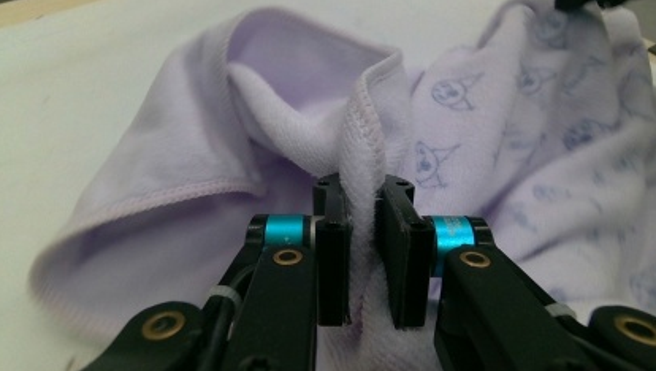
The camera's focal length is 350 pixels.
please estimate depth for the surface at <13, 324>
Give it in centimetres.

The distance from the camera to the surface at <13, 324> is 14.0 cm.

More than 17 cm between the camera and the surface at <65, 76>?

yes

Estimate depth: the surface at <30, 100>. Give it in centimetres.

Relative to the camera, the surface at <30, 100> sits at a depth of 21.0 cm.

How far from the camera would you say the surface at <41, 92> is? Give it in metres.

The range from the camera to the surface at <41, 92> is 0.215 m.

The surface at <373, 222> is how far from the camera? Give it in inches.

The estimated depth of the surface at <373, 222> from the camera is 3.9 in.

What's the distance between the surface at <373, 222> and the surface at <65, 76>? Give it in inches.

Measured in 3D, the distance from the surface at <373, 222> to the surface at <65, 76> is 9.5 in.

